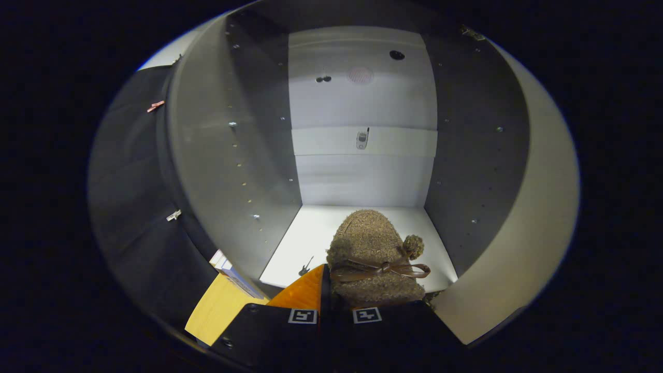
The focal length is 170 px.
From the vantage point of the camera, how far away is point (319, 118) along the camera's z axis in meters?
0.352

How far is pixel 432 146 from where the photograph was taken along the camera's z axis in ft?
1.125

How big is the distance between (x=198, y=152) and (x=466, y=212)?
0.387 meters

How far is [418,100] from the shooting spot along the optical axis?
29.5 centimetres

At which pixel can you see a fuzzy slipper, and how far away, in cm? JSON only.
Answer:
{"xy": [370, 254], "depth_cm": 12.3}

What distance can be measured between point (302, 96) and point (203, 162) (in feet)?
0.961

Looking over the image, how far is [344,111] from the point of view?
0.337 meters

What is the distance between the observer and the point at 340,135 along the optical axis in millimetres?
367

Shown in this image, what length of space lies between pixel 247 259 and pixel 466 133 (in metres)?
0.425

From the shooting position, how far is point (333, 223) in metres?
0.393

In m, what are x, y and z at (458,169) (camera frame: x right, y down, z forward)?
(0.228, -0.050, 0.254)

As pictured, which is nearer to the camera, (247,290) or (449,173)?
(449,173)

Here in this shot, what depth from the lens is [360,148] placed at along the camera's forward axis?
0.377 m

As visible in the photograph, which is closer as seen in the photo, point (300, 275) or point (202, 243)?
point (300, 275)

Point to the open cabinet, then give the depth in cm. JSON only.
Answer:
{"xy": [362, 176], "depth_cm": 41.3}

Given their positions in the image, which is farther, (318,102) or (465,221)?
(318,102)

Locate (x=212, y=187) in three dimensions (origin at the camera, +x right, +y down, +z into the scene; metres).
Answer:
(-0.140, -0.008, 0.157)

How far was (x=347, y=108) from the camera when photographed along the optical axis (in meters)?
0.333

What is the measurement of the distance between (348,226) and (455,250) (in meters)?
0.239
